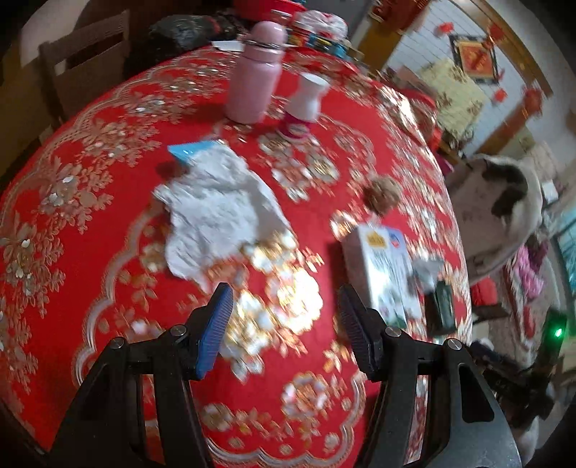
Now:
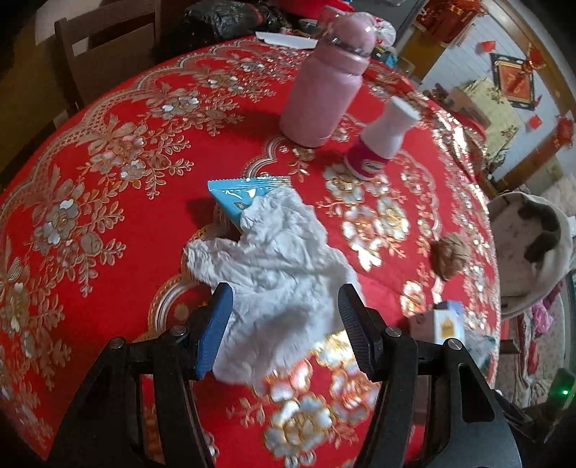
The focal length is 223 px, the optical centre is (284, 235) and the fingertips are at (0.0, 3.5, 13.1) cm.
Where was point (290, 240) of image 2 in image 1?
[220, 169]
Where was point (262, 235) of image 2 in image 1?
[201, 168]
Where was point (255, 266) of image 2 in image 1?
[197, 187]
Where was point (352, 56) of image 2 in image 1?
[266, 50]
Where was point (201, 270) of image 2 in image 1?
[162, 194]
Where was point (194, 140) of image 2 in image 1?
[161, 128]
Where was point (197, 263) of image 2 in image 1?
[160, 193]
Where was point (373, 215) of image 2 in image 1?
[302, 165]
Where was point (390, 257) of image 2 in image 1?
[318, 194]
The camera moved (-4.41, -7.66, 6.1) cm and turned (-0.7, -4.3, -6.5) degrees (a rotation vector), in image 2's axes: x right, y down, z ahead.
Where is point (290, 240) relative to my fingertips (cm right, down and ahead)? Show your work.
Match in image 1: (220, 169)
Lens distortion: too large to triangulate
Estimated depth ≈ 14.5 cm
Right of the camera = (x - centre x) * depth / focal length = (290 - 284) * 14.5 / 223 = 0.4 cm
Down from the camera = (y - centre y) * depth / focal length = (240 - 235) * 14.5 / 223 = 0.3 cm
Offset = (right, down, depth) - fingertips = (0.4, 0.3, 14.5) - (0.0, 3.5, 13.1) = (0.4, -3.2, 1.4) cm
Is that point where the fingertips would close? no
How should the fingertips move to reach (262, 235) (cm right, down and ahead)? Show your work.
Match in image 1: (201, 168)
Lens distortion: too large to triangulate
Estimated depth ≈ 14.3 cm
Right of the camera = (x - centre x) * depth / focal length = (262 - 284) * 14.3 / 223 = -1.4 cm
Down from the camera = (y - centre y) * depth / focal length = (235 - 235) * 14.3 / 223 = 0.0 cm
Offset = (right, down, depth) - fingertips = (-1.4, 0.0, 14.3) - (0.0, 3.5, 13.1) = (-1.4, -3.5, 1.2) cm
Is that point where the fingertips would close? no
